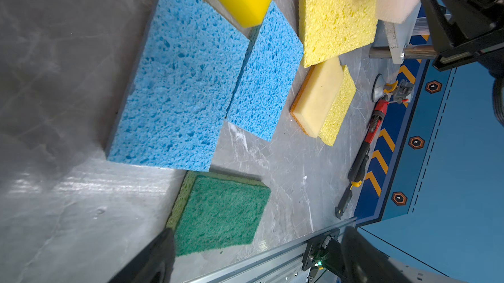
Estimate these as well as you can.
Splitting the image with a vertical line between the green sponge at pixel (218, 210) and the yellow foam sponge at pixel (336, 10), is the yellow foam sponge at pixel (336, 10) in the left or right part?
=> Right.
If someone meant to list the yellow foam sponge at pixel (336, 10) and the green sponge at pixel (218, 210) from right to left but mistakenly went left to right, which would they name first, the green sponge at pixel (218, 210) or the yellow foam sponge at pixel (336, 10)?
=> The green sponge.
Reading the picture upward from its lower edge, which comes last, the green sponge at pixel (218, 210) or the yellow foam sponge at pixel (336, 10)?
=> The yellow foam sponge.
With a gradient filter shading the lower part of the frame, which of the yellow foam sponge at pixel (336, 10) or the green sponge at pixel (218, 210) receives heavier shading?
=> The green sponge.
